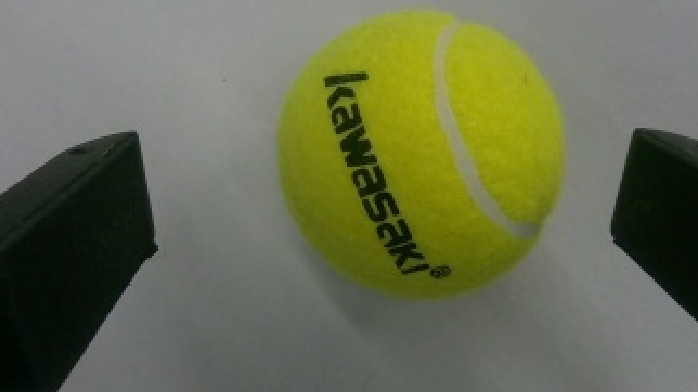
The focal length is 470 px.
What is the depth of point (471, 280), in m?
0.096
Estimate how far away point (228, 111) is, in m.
0.150
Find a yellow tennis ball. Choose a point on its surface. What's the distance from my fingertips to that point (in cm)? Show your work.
Where the fingertips would meet: at (385, 191), depth ≈ 11.2 cm
Yellow tennis ball: at (421, 152), depth ≈ 8.2 cm
Forward = object depth − fingertip depth = 8.2 − 11.2 = -3.0 cm
Right of the fingertips ≈ 0.4 cm
Down from the fingertips ≈ -0.9 cm
Straight-line distance = √(forward² + right² + down²) = √((-3.0)² + 0.4² + (-0.9)²) = 3.2 cm
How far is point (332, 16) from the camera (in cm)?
15.3
